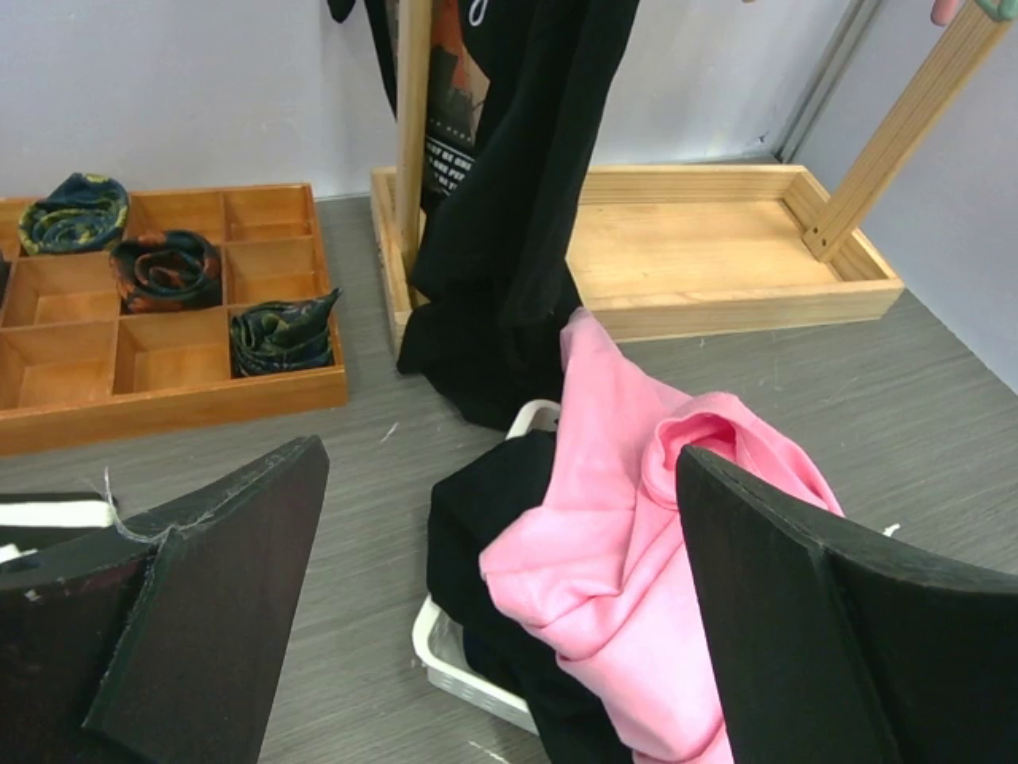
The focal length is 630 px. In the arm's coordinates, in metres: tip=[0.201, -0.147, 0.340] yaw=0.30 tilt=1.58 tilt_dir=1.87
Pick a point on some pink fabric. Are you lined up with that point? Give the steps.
Pink fabric: pixel (592, 572)
Going straight down, the gripper lands at: (429, 735)
Gap right in the picture: about 0.064 m
Gap up in the picture: about 0.039 m
Picture right, in the arm's axes = (cos(yaw), sin(yaw)) = (cos(0.30), sin(0.30)) = (0.955, 0.296)
Picture up, in the arm's axes = (-sin(yaw), cos(yaw)) = (-0.296, 0.955)
Move = gap right * picture right + gap up * picture up = 0.064 * (0.955, 0.296) + 0.039 * (-0.296, 0.955) = (0.050, 0.056) m
Target = tip + move = (0.201, -0.147) + (0.050, 0.056) = (0.251, -0.091) m
Distance to move = sqrt(0.050^2 + 0.056^2) = 0.075 m
Lined up (within 0.02 m)? 0.075 >= 0.02, so no
